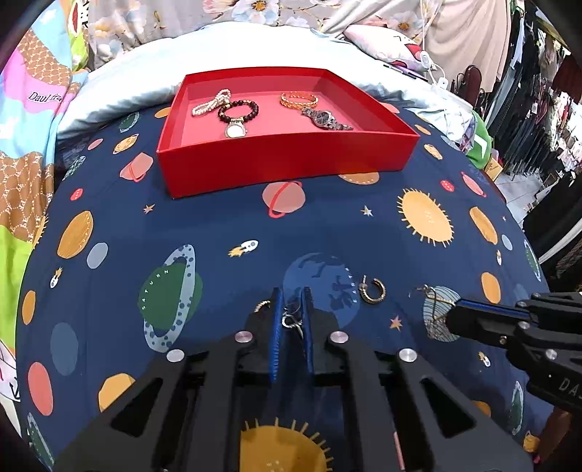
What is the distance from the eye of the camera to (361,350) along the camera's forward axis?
0.07 m

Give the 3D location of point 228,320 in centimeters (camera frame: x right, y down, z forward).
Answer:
(-3.7, 5.0, 12.2)

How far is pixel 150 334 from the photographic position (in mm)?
108

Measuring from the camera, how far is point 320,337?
0.08 metres

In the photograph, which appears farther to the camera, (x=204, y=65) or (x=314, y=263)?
(x=204, y=65)

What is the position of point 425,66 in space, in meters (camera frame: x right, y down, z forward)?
(0.425, -0.537, 0.456)

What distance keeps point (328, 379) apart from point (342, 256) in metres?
0.10

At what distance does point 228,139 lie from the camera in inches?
5.50

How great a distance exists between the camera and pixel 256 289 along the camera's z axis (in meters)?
0.14

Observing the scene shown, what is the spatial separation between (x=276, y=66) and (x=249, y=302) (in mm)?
351

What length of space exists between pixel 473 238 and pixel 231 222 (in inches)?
9.66

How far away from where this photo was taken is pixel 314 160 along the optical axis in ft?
0.59

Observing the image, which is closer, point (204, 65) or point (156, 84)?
point (156, 84)

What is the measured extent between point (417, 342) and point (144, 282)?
0.19 meters

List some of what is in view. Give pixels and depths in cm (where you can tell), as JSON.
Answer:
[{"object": "cloth", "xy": [218, 232], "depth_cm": 15.5}, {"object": "pale pillow", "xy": [146, 87], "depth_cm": 24.9}, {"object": "pearl bracelet", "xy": [211, 104]}, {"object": "gold hoop earring", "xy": [373, 291]}, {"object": "chain earring", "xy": [433, 305]}, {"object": "dark bead bracelet", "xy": [238, 109]}]

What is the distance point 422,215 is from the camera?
19.0cm

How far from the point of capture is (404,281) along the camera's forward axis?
14.9 cm

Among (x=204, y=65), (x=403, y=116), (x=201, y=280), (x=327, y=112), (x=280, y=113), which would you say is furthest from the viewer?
(x=403, y=116)
